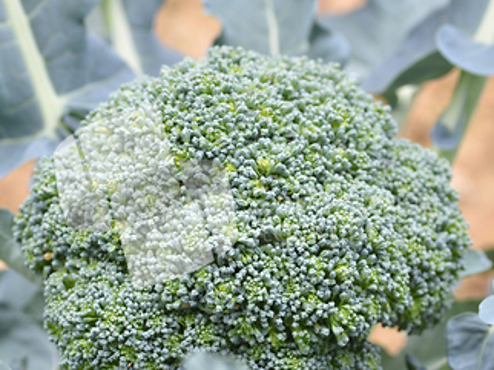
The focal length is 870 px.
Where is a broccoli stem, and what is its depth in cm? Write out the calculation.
Position in the image: (457, 114)
Edge pixels: (441, 155), (474, 75)
Size in the image = sqrt((474 - 441)**2 + (155 - 75)**2) = 87 px
Physical size ~ 3.6 cm
Distance from the camera = focal length * physical size / size in the image = 870 * 3.6 / 87 = 36.0 cm
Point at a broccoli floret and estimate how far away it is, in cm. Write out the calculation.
Position in the image: (290, 244)
Edge pixels: (48, 303), (450, 174)
Size in the image = sqrt((450 - 48)**2 + (303 - 174)**2) = 422 px
Physical size ~ 13.3 cm
Distance from the camera = focal length * physical size / size in the image = 870 * 13.3 / 422 = 27.4 cm
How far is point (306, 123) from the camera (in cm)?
28.0
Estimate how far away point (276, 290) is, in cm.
26.5
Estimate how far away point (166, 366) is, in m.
0.272
